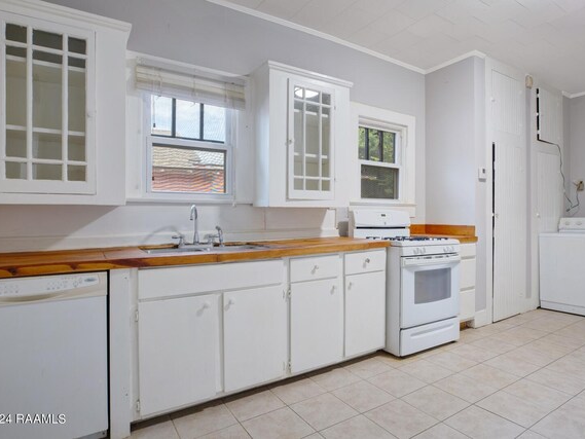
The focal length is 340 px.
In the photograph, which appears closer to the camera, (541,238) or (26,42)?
(26,42)

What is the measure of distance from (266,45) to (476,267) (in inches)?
111

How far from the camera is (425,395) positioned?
210 cm

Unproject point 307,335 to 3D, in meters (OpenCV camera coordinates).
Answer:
(0.10, 0.77, 2.28)

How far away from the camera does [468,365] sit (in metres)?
2.51

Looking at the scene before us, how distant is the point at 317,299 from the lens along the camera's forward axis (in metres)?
2.32

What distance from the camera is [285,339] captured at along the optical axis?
2188 millimetres

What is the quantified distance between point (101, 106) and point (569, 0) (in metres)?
3.32

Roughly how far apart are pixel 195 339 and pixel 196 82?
1.74m

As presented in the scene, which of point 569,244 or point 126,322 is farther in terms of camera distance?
point 569,244

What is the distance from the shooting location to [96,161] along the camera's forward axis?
6.21ft

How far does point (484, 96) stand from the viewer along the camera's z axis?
3.37 meters

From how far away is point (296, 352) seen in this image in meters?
2.22

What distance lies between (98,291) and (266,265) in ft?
2.93

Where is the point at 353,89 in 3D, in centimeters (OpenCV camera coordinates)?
(59, -125, 329)

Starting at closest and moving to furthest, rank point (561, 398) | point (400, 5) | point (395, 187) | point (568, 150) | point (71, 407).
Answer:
point (71, 407), point (561, 398), point (400, 5), point (395, 187), point (568, 150)

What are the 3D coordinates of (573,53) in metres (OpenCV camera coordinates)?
(2.84, -1.68, 3.39)

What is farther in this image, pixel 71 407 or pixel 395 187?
pixel 395 187

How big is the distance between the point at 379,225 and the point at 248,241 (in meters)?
1.29

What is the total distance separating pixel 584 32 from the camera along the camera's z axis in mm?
2973

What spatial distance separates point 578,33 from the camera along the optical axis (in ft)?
9.81

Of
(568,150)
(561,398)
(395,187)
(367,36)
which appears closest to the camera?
(561,398)

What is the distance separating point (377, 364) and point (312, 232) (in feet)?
3.84
